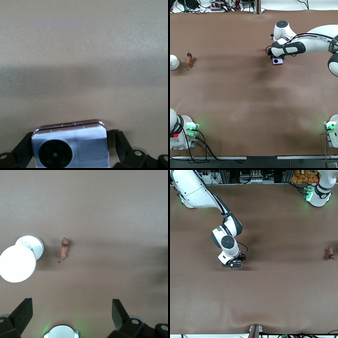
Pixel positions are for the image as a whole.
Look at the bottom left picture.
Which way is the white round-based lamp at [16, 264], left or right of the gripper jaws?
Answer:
left
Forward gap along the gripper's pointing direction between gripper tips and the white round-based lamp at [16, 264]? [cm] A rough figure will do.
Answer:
about 25 centimeters
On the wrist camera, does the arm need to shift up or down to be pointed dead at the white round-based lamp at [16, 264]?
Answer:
up
